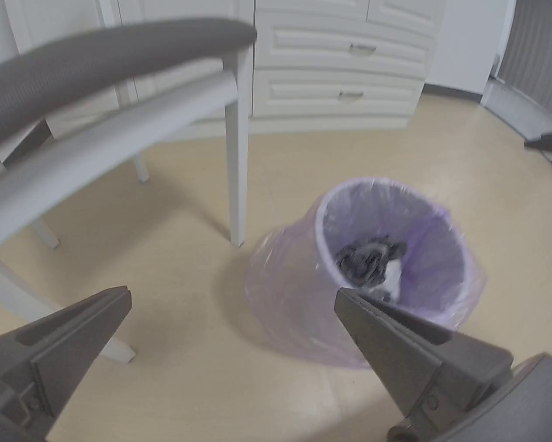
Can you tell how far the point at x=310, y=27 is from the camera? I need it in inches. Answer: 22.0 in
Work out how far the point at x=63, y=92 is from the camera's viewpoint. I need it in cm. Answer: 7.6 cm
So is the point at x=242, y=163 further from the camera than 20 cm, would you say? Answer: yes
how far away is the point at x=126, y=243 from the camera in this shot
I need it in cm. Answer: 48.3 cm
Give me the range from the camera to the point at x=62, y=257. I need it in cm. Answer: 41.6 cm
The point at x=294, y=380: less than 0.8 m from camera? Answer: yes
